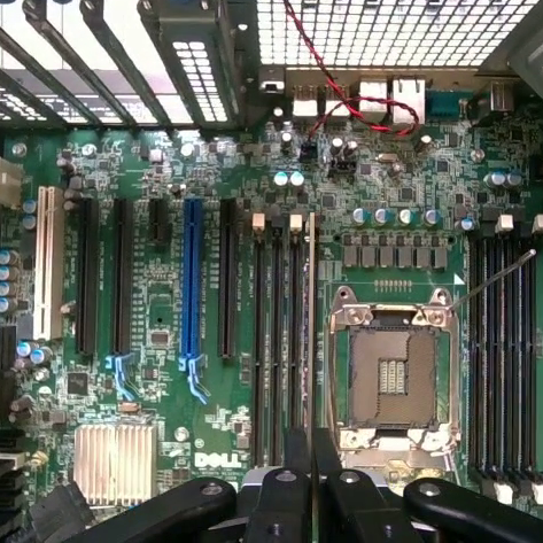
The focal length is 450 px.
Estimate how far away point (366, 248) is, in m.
0.26
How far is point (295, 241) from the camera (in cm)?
25.7
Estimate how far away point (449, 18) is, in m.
0.19
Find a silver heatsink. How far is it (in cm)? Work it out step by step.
Pixel: (114, 462)
Edges: (115, 423), (115, 505)
Span in pixels = 505 - 423 = 82 px
True span: about 4.7 cm
Distance from the camera = focal length * true span / span in pixels = 450 * 4.7 / 82 = 25.8 cm
